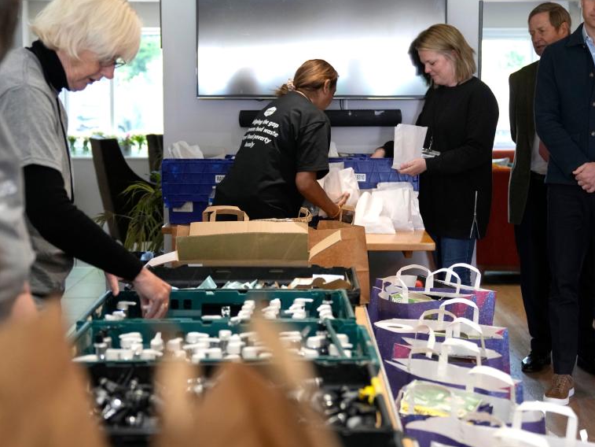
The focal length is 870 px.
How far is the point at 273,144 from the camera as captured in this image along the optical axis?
3.49 meters

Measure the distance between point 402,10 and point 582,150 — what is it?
7.24 ft

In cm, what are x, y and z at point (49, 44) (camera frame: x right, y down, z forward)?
(-53, -38, 185)

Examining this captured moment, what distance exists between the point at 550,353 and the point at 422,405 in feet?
9.20

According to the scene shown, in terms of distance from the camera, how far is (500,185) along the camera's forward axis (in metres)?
6.20

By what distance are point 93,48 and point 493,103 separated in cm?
249

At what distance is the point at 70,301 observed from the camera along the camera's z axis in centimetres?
611

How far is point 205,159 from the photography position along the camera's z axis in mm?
4489

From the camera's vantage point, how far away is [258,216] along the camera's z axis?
356 cm

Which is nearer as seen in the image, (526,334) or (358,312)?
(358,312)

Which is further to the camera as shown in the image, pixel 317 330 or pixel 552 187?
pixel 552 187

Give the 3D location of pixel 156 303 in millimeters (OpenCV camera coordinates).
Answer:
(-296, 168, 1843)

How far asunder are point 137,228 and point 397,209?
9.06ft

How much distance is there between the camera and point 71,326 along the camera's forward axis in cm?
176

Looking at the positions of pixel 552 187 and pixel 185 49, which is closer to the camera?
pixel 552 187

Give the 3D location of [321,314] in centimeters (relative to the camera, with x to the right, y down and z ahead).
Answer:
(5, 19, 182)

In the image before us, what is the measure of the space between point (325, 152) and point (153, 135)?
4.12 meters

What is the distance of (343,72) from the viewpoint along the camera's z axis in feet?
17.8

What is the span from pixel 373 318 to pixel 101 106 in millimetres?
8733

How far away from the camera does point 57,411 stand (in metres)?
0.49

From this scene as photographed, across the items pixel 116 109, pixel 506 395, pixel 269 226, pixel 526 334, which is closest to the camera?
pixel 506 395

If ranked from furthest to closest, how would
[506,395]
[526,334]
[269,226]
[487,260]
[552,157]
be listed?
[487,260] > [526,334] > [552,157] > [269,226] > [506,395]

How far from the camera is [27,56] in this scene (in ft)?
5.93
